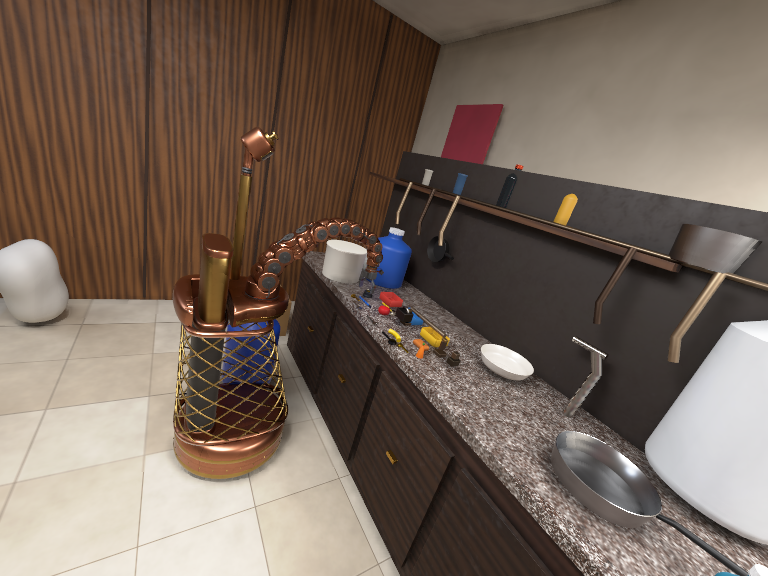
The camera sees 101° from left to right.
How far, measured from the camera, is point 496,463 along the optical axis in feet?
3.336

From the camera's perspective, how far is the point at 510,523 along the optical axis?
3.206 ft

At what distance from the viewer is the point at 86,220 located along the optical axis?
2.466 m

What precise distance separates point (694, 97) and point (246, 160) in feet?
7.642

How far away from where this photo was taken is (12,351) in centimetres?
198.6

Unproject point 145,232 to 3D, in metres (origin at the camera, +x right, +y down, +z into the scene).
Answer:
(-2.017, -0.469, 2.677)

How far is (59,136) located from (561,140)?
11.563 feet

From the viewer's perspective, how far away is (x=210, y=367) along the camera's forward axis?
1387 millimetres

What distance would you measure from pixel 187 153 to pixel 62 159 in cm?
78.5

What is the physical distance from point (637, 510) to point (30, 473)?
2397 mm

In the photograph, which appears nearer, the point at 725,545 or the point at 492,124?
the point at 725,545

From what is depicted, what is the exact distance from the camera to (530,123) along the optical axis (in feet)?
8.029

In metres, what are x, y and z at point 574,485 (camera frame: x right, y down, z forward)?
(0.572, 0.593, 0.950)

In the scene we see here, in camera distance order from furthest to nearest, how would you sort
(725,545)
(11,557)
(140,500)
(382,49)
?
(382,49) > (140,500) > (11,557) > (725,545)

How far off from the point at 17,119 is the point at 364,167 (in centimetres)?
259.1

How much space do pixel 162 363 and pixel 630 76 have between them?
11.716 ft

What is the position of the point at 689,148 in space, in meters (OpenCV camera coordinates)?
(1.633, -0.746, 1.692)

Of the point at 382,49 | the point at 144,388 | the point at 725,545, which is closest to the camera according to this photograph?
the point at 725,545

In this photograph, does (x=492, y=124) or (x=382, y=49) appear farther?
(x=382, y=49)

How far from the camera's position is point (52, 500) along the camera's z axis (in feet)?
4.401

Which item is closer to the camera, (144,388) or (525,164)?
(144,388)

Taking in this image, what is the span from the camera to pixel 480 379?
1.446 metres

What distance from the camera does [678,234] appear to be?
46.47 inches
